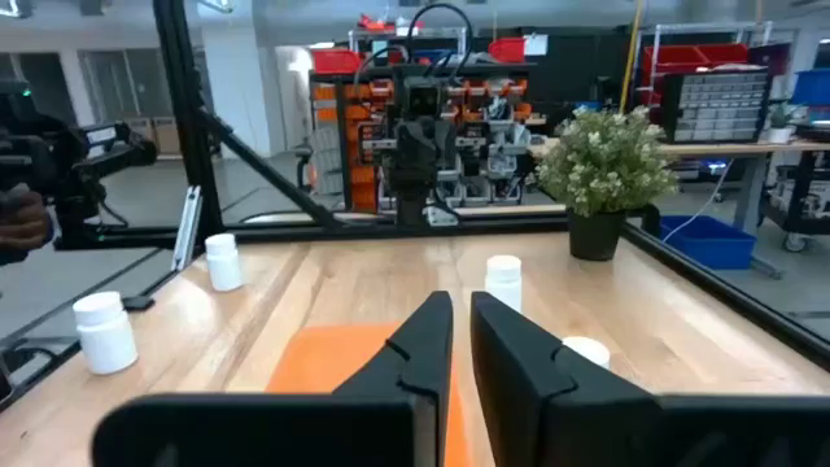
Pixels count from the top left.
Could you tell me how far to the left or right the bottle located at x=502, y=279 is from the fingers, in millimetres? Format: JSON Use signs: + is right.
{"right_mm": 78}

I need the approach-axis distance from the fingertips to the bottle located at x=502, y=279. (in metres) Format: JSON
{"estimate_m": 0.300}

